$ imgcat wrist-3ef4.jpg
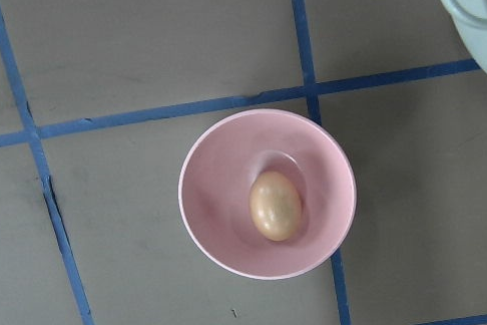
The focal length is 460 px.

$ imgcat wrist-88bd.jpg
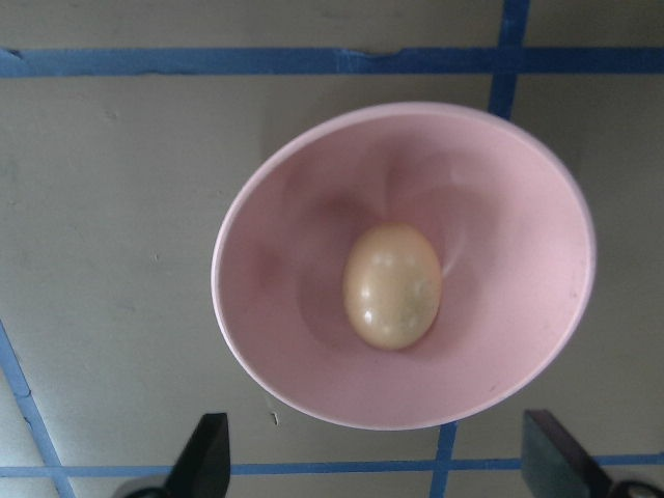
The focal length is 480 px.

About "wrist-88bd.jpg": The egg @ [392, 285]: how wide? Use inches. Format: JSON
{"estimate_in": 1.6}
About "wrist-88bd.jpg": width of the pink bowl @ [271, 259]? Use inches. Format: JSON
{"estimate_in": 5.2}
